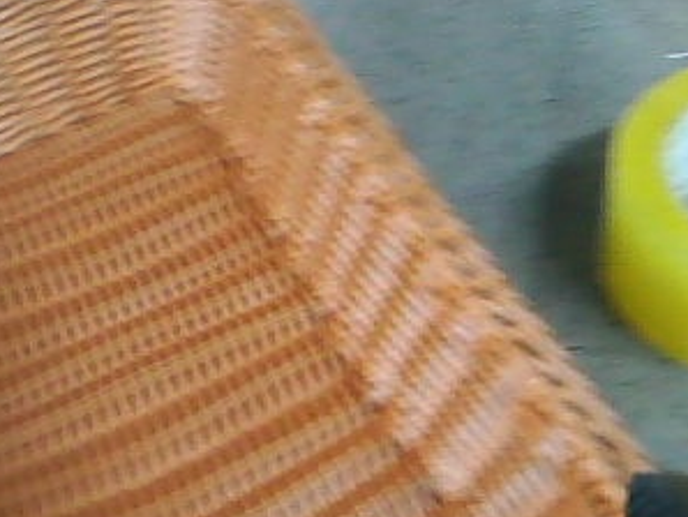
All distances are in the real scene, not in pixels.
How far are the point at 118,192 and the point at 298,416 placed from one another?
0.127 metres

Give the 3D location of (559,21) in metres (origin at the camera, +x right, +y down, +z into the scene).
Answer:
(0.093, -0.102, 0.492)

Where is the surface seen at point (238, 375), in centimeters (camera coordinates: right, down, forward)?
(-3.5, 3.8, 37.1)

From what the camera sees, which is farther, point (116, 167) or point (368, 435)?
point (116, 167)

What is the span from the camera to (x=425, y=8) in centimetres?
50.6

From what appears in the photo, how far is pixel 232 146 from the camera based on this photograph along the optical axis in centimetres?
43.7

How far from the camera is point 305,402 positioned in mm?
361

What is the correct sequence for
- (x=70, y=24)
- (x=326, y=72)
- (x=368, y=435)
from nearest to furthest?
(x=368, y=435), (x=326, y=72), (x=70, y=24)

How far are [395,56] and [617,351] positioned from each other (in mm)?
173

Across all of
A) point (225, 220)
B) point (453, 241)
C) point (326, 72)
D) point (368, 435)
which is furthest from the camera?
point (225, 220)

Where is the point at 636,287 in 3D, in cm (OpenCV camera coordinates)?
(9.5, 0.9, 37.1)

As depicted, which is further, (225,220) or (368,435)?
(225,220)

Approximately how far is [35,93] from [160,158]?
59mm

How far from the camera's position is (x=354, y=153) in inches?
14.35

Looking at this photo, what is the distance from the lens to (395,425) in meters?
0.351

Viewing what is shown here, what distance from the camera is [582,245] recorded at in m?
0.410

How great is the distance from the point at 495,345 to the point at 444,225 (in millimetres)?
41

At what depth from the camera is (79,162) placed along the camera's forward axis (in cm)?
44.5

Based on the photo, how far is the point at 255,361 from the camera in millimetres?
373

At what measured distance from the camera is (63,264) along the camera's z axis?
41.2 cm

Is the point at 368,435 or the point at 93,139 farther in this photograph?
the point at 93,139

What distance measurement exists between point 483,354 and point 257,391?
0.084 metres
